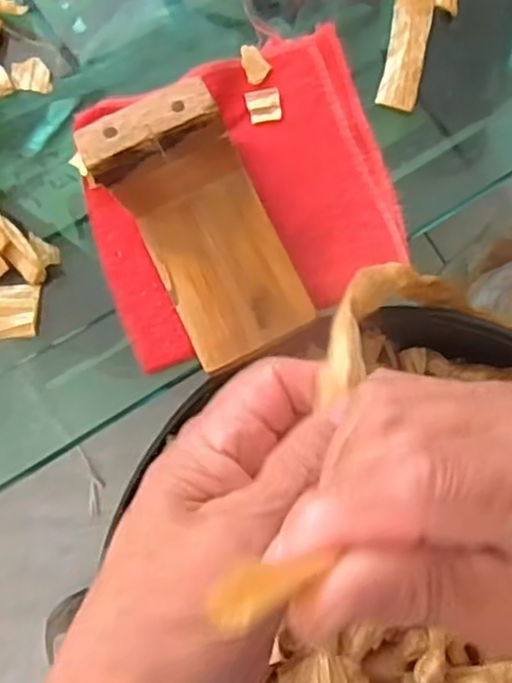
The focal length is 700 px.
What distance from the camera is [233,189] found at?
35.5 centimetres

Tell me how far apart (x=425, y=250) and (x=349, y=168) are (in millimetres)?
440

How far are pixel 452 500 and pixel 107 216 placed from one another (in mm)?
270

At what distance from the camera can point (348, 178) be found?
36.2 centimetres

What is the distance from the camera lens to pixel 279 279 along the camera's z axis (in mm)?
344

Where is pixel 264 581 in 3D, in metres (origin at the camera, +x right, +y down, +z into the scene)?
(0.003, 0.052, 0.158)

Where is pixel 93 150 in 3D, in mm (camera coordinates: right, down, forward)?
(-65, -81, 300)

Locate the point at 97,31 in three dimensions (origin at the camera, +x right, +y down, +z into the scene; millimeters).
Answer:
(-157, -320, 731)

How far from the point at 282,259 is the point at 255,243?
0.050 feet

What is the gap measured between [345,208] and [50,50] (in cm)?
47.4

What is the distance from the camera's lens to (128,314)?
369mm

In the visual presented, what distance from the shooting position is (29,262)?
378 millimetres

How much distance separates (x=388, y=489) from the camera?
0.528 ft

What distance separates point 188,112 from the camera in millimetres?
299

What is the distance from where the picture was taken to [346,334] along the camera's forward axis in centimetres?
25.3

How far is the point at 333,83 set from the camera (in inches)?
14.54
